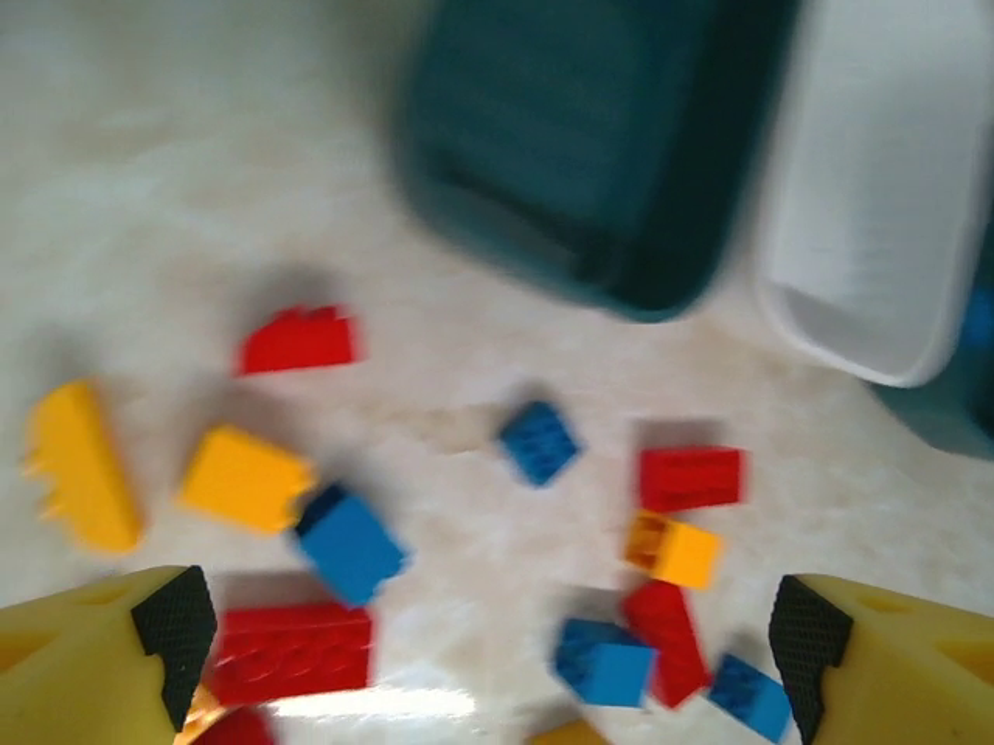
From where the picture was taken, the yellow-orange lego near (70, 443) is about 20.8 cm away.
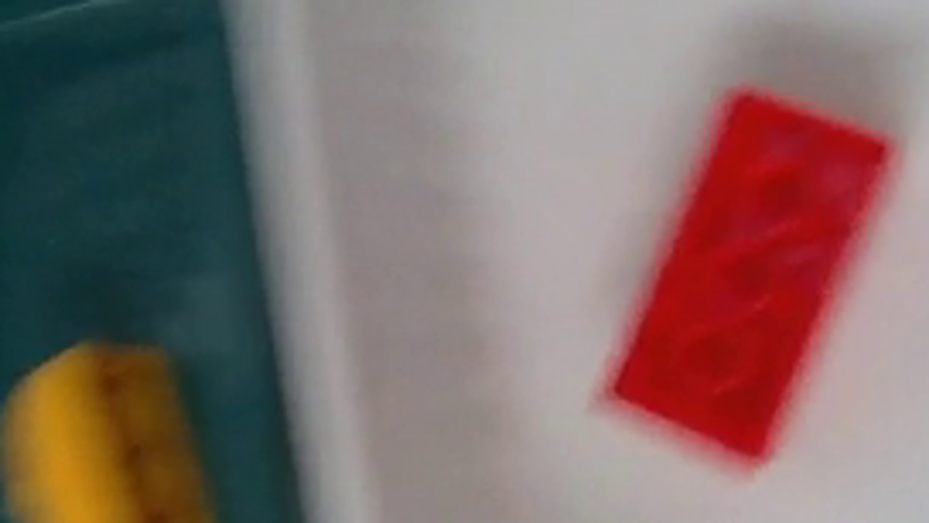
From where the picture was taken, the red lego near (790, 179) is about 24.3 cm away.
